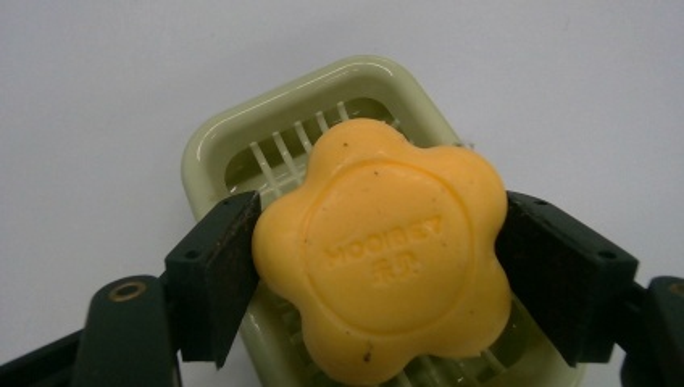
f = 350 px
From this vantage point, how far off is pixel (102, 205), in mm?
Approximately 138 millimetres

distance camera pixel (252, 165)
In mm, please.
Approximately 132 millimetres

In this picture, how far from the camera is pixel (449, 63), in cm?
Approximately 15.8 centimetres

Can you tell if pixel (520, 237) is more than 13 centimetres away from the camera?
No

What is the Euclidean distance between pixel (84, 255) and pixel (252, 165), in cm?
Approximately 7.3 centimetres

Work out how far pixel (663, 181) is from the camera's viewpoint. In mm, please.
Approximately 138 millimetres

